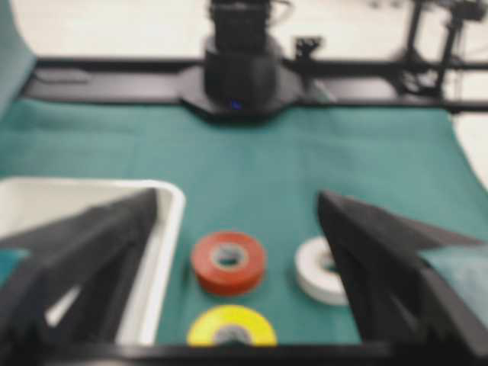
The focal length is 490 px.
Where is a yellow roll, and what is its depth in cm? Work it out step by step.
Position in the image: (227, 323)
Opposite edges: (192, 325), (270, 325)
Apparent span = 270 - 192 = 78 px
Physical span: about 7.2 cm
Distance from the camera = focal length * physical span / apparent span = 490 * 7.2 / 78 = 45.2 cm
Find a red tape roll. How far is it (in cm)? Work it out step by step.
Position in the image: (227, 258)
Opposite edges: (192, 263), (265, 263)
Apparent span = 265 - 192 = 73 px
Physical span: about 7.4 cm
Distance from the camera = focal length * physical span / apparent span = 490 * 7.4 / 73 = 49.7 cm
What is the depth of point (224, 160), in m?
0.677
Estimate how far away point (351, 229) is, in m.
0.134
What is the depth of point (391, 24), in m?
3.043
